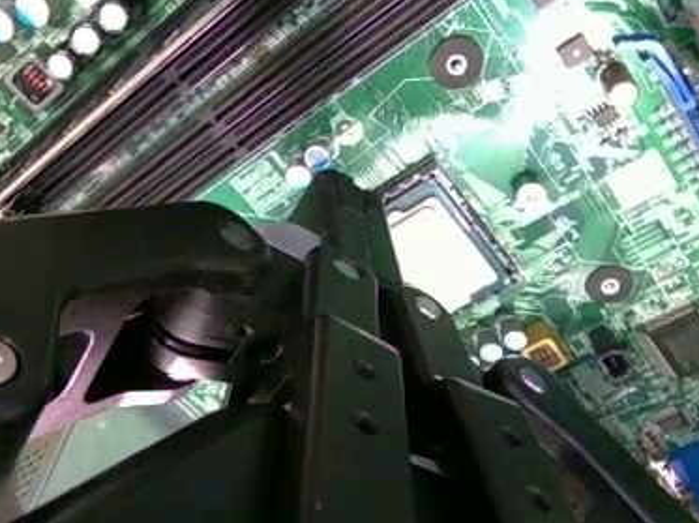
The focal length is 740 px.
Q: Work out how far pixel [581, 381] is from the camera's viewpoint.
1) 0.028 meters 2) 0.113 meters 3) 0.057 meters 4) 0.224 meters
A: 4)
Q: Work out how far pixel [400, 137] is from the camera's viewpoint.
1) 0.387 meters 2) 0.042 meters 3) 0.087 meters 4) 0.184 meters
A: 4)
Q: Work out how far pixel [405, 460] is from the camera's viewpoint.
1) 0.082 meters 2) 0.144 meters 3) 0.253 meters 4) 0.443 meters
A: 1)
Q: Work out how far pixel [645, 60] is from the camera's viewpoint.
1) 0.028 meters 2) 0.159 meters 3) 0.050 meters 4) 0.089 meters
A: 2)
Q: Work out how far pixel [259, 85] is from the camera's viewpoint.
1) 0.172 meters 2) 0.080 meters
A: 1)
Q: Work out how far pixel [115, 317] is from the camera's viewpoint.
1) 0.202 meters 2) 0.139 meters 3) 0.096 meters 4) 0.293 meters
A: 3)
